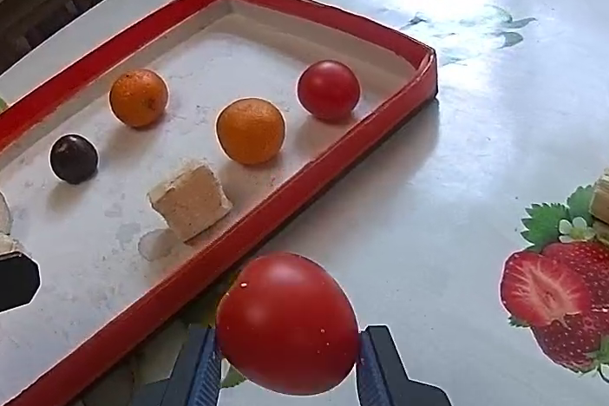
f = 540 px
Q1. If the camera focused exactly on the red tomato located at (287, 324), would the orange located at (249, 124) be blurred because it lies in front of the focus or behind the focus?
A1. behind the focus

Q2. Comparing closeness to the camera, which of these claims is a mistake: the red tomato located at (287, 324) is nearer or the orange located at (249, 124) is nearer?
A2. the orange is nearer

